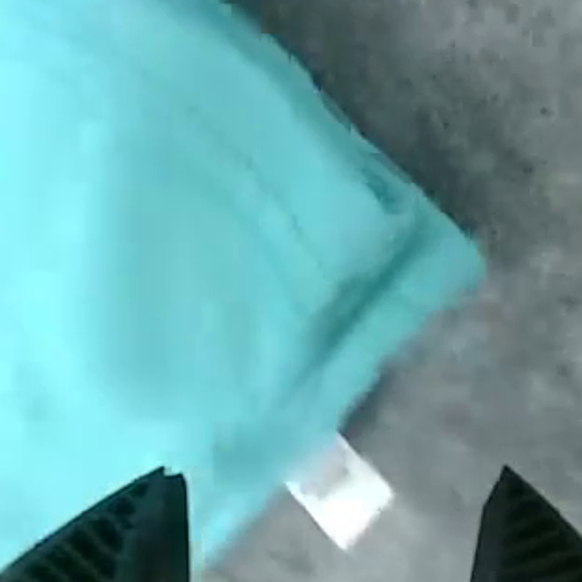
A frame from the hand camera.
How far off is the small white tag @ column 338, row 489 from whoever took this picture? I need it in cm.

Roughly 14.9 cm.

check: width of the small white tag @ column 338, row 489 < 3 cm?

Yes.

